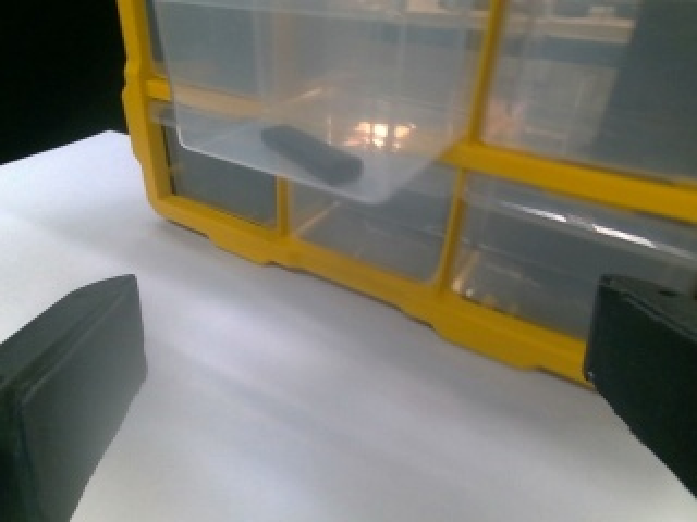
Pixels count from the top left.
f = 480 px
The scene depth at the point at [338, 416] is 24.2 cm.
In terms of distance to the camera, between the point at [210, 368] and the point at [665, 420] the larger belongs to the point at [210, 368].
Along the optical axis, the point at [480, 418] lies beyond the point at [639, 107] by 4.1 cm.
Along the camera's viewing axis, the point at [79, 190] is 44.8 cm out.
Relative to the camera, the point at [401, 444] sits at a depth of 23.1 cm.
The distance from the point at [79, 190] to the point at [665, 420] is 49.4 cm.
